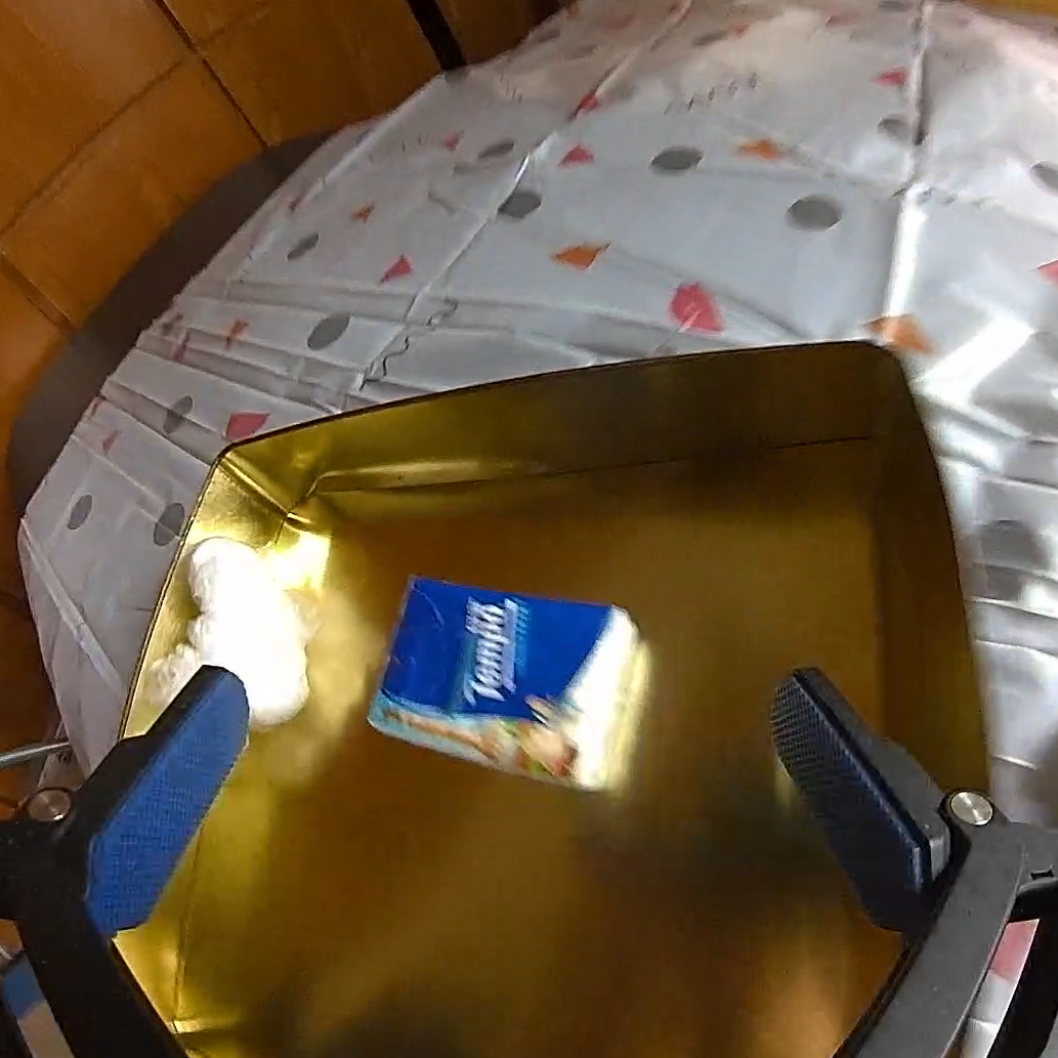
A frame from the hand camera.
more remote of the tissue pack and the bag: bag
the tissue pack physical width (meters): 0.051
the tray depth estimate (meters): 0.144
